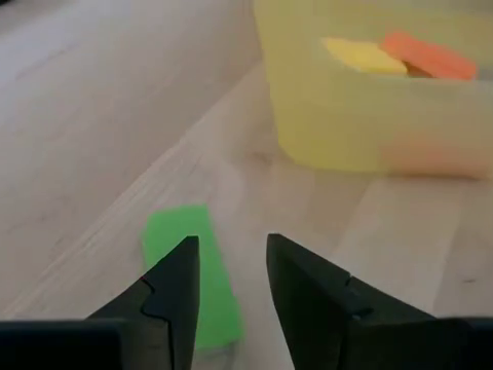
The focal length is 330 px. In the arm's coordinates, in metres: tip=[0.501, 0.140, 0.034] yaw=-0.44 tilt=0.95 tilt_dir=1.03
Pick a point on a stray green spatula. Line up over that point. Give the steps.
Stray green spatula: at (216, 293)
Going straight down, the gripper lands at: (213, 280)
Error right in the image ≈ 0.000 m
Error up in the image ≈ -0.005 m
Image right, in the arm's axes = (cos(yaw), sin(yaw)) = (cos(-0.44), sin(-0.44)) = (0.905, -0.426)
Image up, in the arm's axes = (-sin(yaw), cos(yaw)) = (0.426, 0.905)
Move = error right × image right + error up × image up = 0.000 × (0.905, -0.426) + (-0.005) × (0.426, 0.905) = (-0.002, -0.005) m
New position = tip + move = (0.501, 0.140) + (-0.002, -0.005) = (0.499, 0.135) m
Distance to move = √((-0.002)² + (-0.005)²) = 0.005 m
Lined up already (within 0.02 m)? 0.005 < 0.02, so yes
